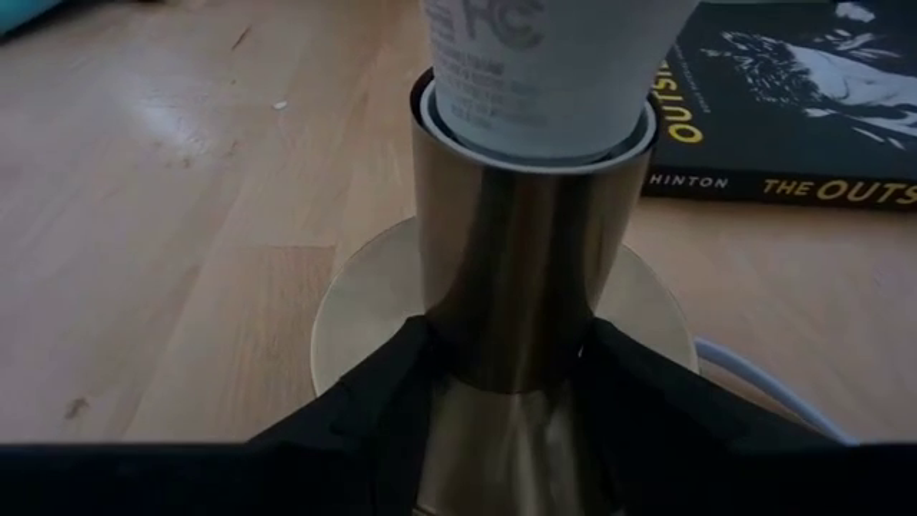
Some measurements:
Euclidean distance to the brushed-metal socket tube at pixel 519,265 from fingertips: 3.9 cm.
